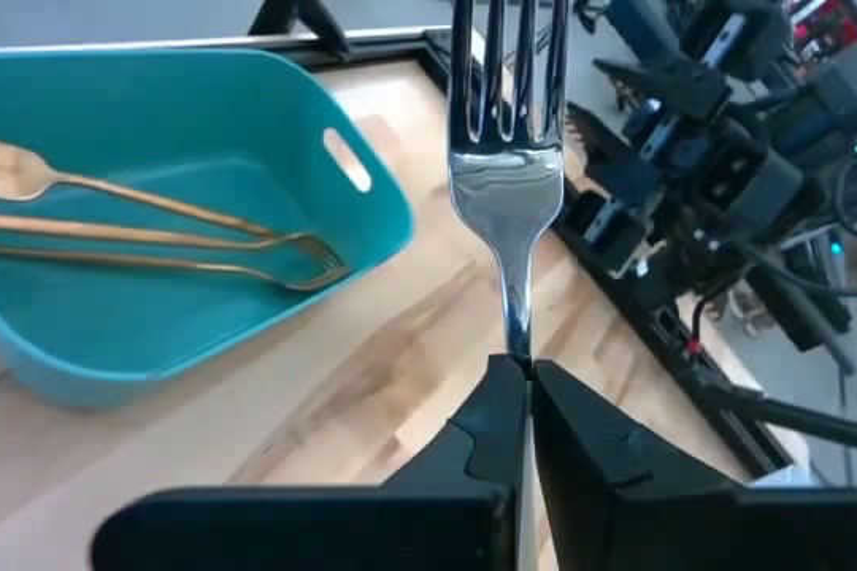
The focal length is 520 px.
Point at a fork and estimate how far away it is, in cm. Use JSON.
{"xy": [505, 159], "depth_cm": 10.3}
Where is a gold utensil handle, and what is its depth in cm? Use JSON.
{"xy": [121, 191], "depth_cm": 23.9}
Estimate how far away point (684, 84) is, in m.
0.319
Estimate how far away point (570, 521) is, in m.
0.075
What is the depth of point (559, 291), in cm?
52.2
